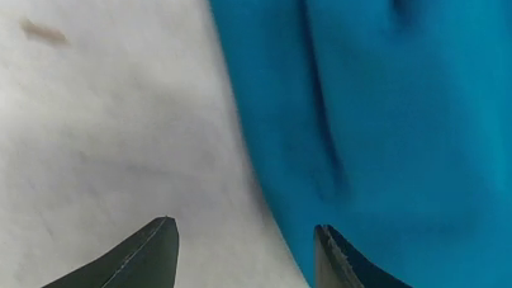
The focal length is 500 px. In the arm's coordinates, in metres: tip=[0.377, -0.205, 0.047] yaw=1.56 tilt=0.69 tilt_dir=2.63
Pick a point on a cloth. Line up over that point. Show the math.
Cloth: pixel (444, 34)
Going straight down, the gripper lands at: (214, 201)
Error right in the picture ≈ 0.063 m
Error up in the picture ≈ 0.057 m
Picture right, in the arm's axes = (cos(yaw), sin(yaw)) = (cos(1.56), sin(1.56)) = (0.011, 1.000)
Picture up, in the arm's axes = (-sin(yaw), cos(yaw)) = (-1.000, 0.011)
Move = error right × picture right + error up × picture up = 0.063 × (0.011, 1.000) + 0.057 × (-1.000, 0.011) = (-0.056, 0.064) m
New position = tip + move = (0.377, -0.205) + (-0.056, 0.064) = (0.321, -0.141) m
Length of the move = √((-0.056)² + 0.064²) = 0.085 m
Already lined up (within 0.02 m)? 0.085 ≥ 0.02, so no
